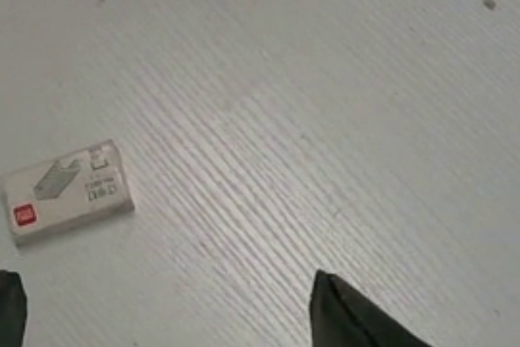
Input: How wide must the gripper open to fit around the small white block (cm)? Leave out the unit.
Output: 3.1
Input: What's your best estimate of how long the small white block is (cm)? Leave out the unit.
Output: 5.3
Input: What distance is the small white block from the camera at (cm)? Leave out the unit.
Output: 32.9
